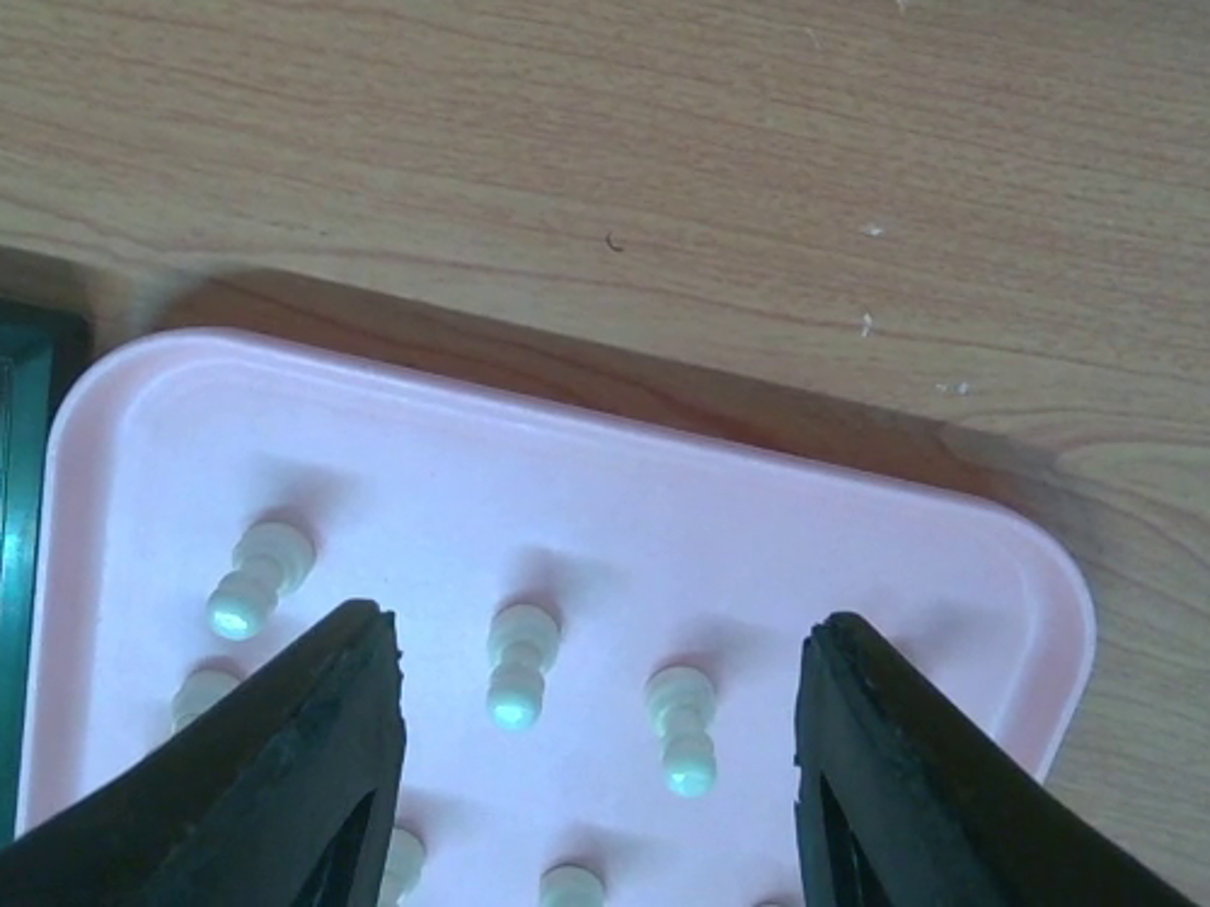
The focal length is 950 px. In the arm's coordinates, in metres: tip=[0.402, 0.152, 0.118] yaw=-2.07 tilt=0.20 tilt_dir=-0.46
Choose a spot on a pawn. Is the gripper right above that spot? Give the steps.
Pawn: at (272, 557)
Going straight down, the gripper lands at: (617, 365)
Error right in the picture: about -0.072 m
Error up in the picture: about -0.038 m
Picture right, in the arm's axes = (cos(yaw), sin(yaw)) = (cos(-2.07), sin(-2.07)) = (-0.479, -0.878)
Picture up, in the arm's axes = (-sin(yaw), cos(yaw)) = (0.878, -0.479)
Move = error right * picture right + error up * picture up = -0.072 * (-0.479, -0.878) + (-0.038) * (0.878, -0.479) = (0.001, 0.081) m
New position = tip + move = (0.402, 0.152) + (0.001, 0.081) = (0.403, 0.233) m
Length of the move = sqrt(0.001^2 + 0.081^2) = 0.081 m
Lined up (within 0.02 m)? 0.081 >= 0.02, so no
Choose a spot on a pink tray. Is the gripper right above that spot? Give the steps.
Pink tray: at (448, 501)
Going straight down, the gripper lands at: (617, 365)
Error right in the picture: about -0.036 m
Error up in the picture: about -0.030 m
Picture right, in the arm's axes = (cos(yaw), sin(yaw)) = (cos(-2.07), sin(-2.07)) = (-0.479, -0.878)
Picture up, in the arm's axes = (-sin(yaw), cos(yaw)) = (0.878, -0.479)
Move = error right * picture right + error up * picture up = -0.036 * (-0.479, -0.878) + (-0.030) * (0.878, -0.479) = (-0.009, 0.046) m
New position = tip + move = (0.402, 0.152) + (-0.009, 0.046) = (0.393, 0.198) m
Length of the move = sqrt((-0.009)^2 + 0.046^2) = 0.047 m
Lined up (within 0.02 m)? 0.047 >= 0.02, so no
